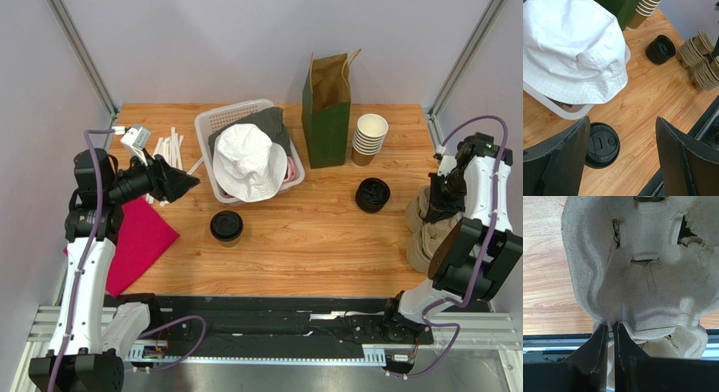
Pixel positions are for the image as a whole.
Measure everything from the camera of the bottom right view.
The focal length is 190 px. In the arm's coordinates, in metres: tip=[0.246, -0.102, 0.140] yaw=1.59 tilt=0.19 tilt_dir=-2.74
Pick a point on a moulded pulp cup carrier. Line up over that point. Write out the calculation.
Moulded pulp cup carrier: at (655, 272)
Spot straight below the gripper: (617, 252)
Gap right in the image: about 0.038 m
Gap up in the image: about 0.017 m (measured in the arm's xy plane; from this camera angle, the point appears below the landing spot)
Image right, in the arm's axes = (cos(yaw), sin(yaw)) = (cos(1.59), sin(1.59)) = (-0.019, 1.000)
Image up, in the arm's axes = (-sin(yaw), cos(yaw)) = (-1.000, -0.019)
Move = gap right * image right + gap up * image up = 0.038 * (-0.019, 1.000) + 0.017 * (-1.000, -0.019) = (-0.018, 0.038) m
Target = tip + move = (0.246, -0.102) + (-0.018, 0.038) = (0.228, -0.064) m
Length of the move = sqrt((-0.018)^2 + 0.038^2) = 0.042 m
Lined up before the move (within 0.02 m)? 0.042 >= 0.02, so no
